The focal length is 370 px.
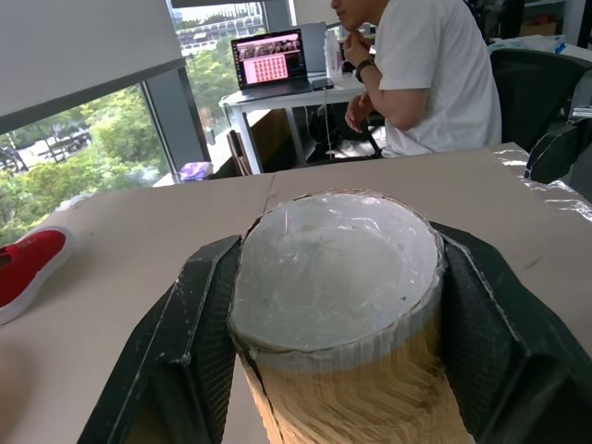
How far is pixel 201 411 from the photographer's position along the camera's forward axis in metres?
0.07

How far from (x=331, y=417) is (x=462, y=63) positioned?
95.2cm

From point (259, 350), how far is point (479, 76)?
0.97 meters

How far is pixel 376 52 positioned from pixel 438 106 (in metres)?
0.20

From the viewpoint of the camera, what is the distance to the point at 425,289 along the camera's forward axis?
0.236 feet

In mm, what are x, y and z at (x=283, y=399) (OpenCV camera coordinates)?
(-3, 38, 78)

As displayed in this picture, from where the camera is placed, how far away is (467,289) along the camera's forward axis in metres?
0.07

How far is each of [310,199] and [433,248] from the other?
0.129ft

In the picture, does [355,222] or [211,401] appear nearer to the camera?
[211,401]

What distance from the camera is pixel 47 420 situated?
278mm

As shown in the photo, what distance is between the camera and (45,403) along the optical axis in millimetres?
292

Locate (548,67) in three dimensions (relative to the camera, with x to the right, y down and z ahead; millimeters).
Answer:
(630, -391, 896)

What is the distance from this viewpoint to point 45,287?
0.44 m

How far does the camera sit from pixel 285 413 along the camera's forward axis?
81mm

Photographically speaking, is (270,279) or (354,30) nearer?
(270,279)

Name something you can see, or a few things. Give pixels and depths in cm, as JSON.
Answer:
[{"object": "person", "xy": [416, 75], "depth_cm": 84.7}]

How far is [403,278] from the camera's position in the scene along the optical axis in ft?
0.25

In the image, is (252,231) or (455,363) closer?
(455,363)
